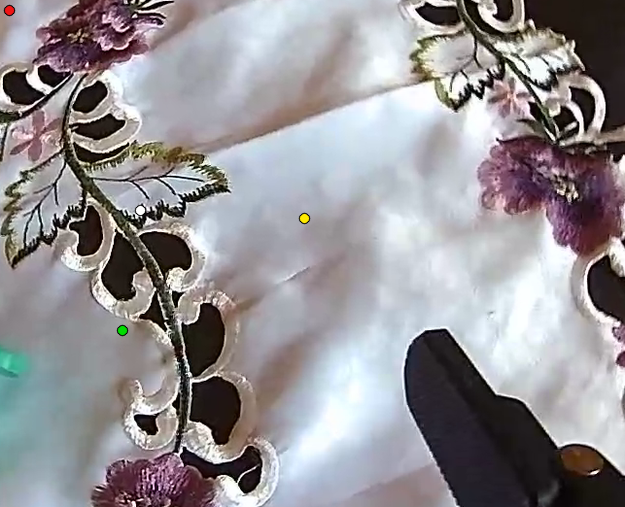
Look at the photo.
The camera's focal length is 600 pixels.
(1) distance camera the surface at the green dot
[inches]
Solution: 7.8
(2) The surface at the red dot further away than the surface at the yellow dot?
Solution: Yes.
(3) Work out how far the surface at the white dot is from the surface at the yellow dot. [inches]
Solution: 2.4
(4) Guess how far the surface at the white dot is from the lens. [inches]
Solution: 8.6
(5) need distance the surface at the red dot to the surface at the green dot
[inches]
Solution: 7.8
